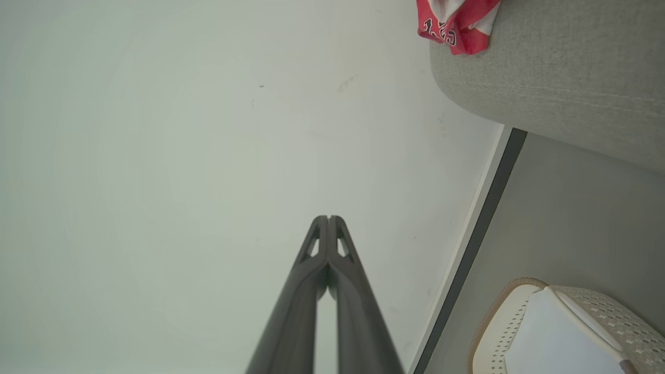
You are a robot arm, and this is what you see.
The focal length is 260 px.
### whether pixel (x=145, y=104) is farther from the viewer than pixel (x=467, y=89)
(A) Yes
(B) No
(A) Yes

### I'm trying to tell which is farther from the camera, pixel (x=150, y=338) or pixel (x=151, y=106).
(A) pixel (x=151, y=106)
(B) pixel (x=150, y=338)
(B) pixel (x=150, y=338)

### Compared with pixel (x=50, y=50), is pixel (x=85, y=245) closer to the camera?
(A) Yes
(B) No
(B) No

### Work out how far pixel (x=345, y=128) is from the camera's viewpoint.
(A) 581 cm
(B) 121 cm
(C) 265 cm
(D) 55 cm
(D) 55 cm

